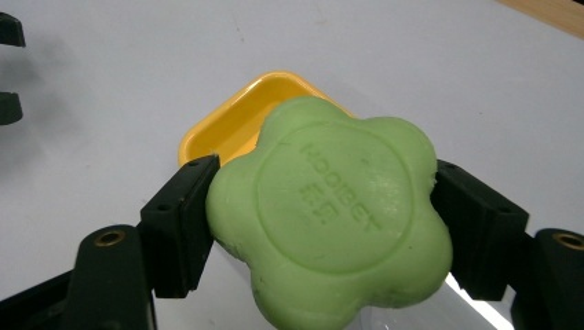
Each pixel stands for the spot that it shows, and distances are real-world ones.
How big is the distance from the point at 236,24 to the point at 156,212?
24.8 centimetres

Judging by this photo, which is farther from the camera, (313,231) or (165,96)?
(165,96)

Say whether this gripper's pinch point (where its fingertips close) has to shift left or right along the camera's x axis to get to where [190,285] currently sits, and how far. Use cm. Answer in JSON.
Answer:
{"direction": "left", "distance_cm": 3.3}

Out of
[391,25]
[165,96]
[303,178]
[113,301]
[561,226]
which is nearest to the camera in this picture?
[113,301]

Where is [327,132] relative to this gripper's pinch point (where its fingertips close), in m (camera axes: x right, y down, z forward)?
(0.000, -0.014, -0.038)

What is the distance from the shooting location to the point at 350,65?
9.55 inches

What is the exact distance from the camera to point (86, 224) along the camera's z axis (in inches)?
7.55

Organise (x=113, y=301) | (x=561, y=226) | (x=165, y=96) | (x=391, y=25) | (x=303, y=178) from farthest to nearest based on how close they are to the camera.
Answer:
1. (x=391, y=25)
2. (x=165, y=96)
3. (x=561, y=226)
4. (x=303, y=178)
5. (x=113, y=301)

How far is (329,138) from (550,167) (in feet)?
0.67

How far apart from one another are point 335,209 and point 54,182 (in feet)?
0.73

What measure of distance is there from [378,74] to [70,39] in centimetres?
27.5

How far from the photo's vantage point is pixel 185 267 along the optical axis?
70mm

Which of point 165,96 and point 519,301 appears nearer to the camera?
point 519,301

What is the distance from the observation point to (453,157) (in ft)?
0.66

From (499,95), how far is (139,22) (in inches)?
12.30

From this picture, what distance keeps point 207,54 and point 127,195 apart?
133 millimetres

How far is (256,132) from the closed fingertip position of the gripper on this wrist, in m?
0.10

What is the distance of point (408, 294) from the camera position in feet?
0.22

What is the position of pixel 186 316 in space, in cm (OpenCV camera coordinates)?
(-5.8, 8.5, 16.6)

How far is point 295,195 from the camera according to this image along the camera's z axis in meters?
0.07

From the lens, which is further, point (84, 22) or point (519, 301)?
point (84, 22)

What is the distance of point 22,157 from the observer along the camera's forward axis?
0.710 ft

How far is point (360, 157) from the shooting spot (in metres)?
0.07

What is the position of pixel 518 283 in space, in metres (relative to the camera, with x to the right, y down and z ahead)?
(0.050, 0.026, 0.065)

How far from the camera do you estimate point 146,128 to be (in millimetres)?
223

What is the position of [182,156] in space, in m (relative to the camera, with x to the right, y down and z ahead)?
(-0.062, -0.005, 0.170)

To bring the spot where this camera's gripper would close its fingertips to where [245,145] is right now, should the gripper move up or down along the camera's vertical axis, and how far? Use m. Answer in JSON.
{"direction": "up", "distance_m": 0.020}
